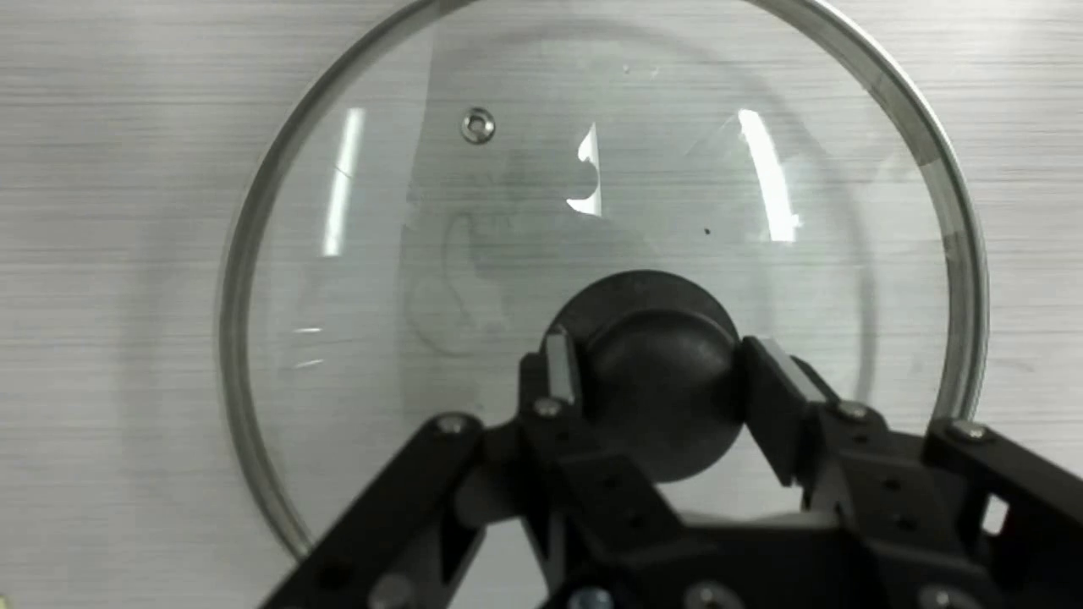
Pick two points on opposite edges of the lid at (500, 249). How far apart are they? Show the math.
Physical span ~ 24.9 cm
Opposite edges: (221, 306), (954, 157)
Apparent span = sqrt((954 - 221)**2 + (306 - 157)**2) = 748 px
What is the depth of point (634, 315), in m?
0.158
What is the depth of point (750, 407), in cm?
16.3
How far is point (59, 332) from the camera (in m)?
0.261
